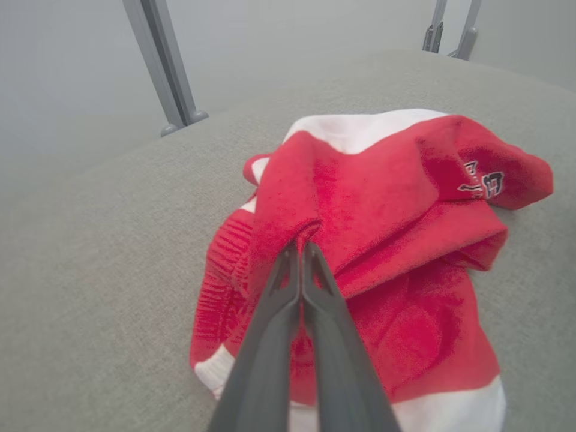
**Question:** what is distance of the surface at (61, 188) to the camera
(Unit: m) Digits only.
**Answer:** 0.291

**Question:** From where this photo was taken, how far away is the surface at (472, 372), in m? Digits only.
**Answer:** 0.125

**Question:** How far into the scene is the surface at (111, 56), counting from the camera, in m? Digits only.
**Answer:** 0.508

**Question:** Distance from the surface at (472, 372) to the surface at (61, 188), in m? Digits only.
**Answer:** 0.359

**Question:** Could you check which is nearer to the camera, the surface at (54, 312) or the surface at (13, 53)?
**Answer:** surface at (54, 312)

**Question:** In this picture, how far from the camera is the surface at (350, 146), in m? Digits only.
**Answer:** 0.164

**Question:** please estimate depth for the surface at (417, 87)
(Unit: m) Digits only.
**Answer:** 0.401

